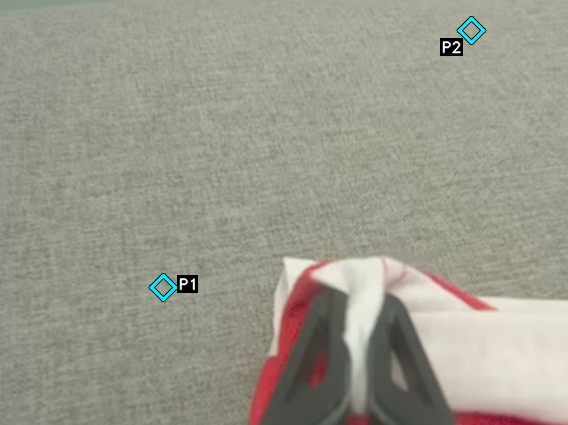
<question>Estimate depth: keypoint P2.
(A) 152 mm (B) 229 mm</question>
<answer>(B) 229 mm</answer>
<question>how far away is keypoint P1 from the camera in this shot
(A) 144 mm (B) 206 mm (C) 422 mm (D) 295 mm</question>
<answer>(A) 144 mm</answer>
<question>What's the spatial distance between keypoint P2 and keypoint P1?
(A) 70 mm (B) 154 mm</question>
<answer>(B) 154 mm</answer>
